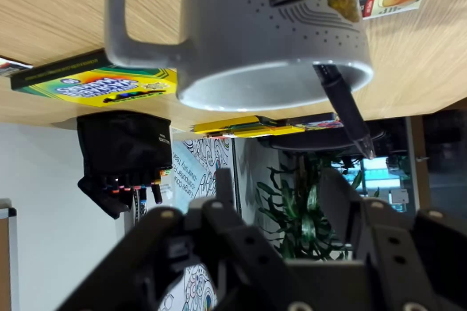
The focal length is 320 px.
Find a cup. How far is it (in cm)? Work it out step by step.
Position in the image: (240, 41)
Opposite edges: (105, 52), (369, 52)
Size in pixels = 369 - 105 = 264 px
Real size ≈ 10.9 cm
Depth = focal length * real size / size in pixels = 320 * 10.9 / 264 = 13.2 cm
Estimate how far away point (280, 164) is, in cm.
285.0
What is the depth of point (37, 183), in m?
0.74
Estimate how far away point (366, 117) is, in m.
1.00
